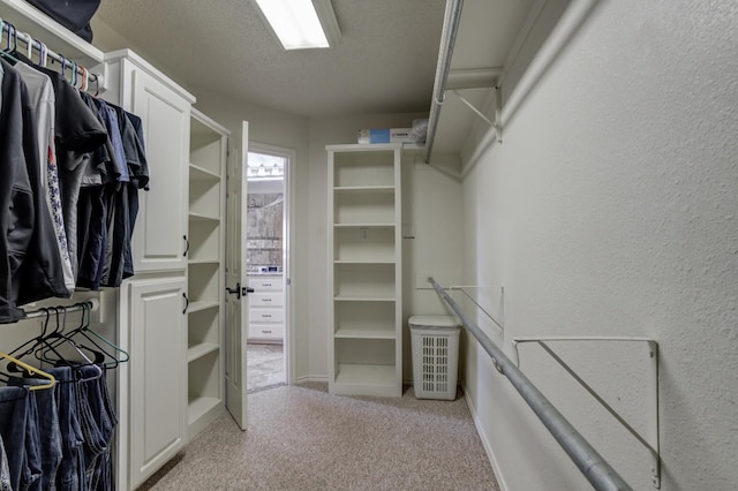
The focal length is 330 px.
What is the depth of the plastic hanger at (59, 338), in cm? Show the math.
Edge pixels: (29, 352), (99, 353)
True size ≈ 29.3 cm
Apparent size = √((99 - 29)² + (353 - 352)²) = 70 px
Distance = focal length · true size / apparent size = 330 · 29.3 / 70 = 138.1 cm
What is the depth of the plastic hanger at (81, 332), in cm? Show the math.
Edge pixels: (33, 352), (127, 352)
True size ≈ 41.7 cm
Apparent size = 127 - 33 = 94 px
Distance = focal length · true size / apparent size = 330 · 41.7 / 94 = 146.4 cm
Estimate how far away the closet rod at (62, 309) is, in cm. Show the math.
Edge pixels: (25, 312), (100, 304)
True size ≈ 31.4 cm
Apparent size = √((100 - 25)² + (312 - 304)²) = 75 px
Distance = focal length · true size / apparent size = 330 · 31.4 / 75 = 138.2 cm
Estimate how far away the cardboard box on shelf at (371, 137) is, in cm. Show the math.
Edge pixels: (357, 137), (390, 136)
True size ≈ 29.3 cm
Apparent size = √((390 - 357)² + (137 - 136)²) = 33 px
Distance = focal length · true size / apparent size = 330 · 29.3 / 33 = 293.0 cm
